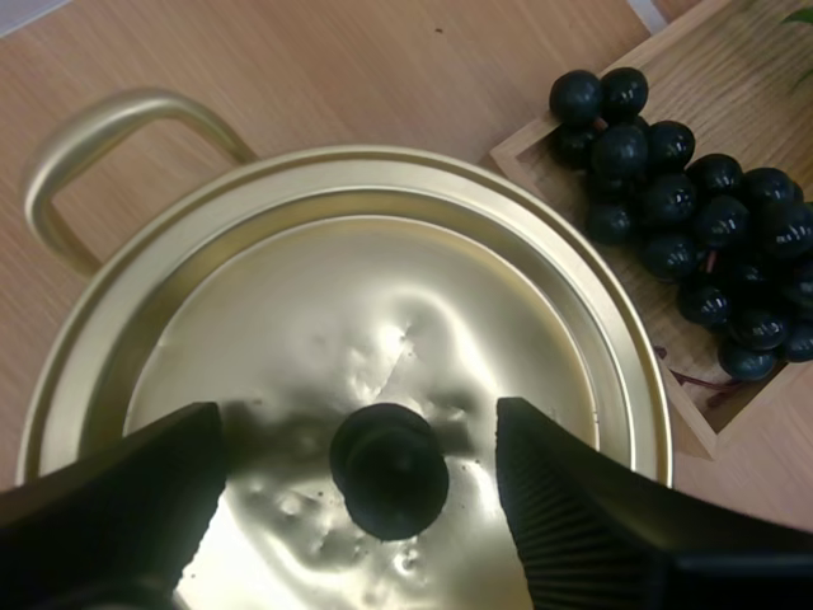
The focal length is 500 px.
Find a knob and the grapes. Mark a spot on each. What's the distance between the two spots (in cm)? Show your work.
Knob: pixel (388, 468), depth ≈ 10.5 cm
Grapes: pixel (686, 203), depth ≈ 18.5 cm
Offset in the image plane ≈ 13.0 cm
Depth offset = 18.5 − 10.5 = 8.0 cm
Distance = √(offset in the image plane² + depth offset²) = √(13.0² + 8.0²) = 15.3 cm
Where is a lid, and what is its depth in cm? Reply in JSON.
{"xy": [380, 306], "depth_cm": 13.7}
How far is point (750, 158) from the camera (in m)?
0.24
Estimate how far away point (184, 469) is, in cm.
10.2
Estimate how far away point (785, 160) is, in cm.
24.6
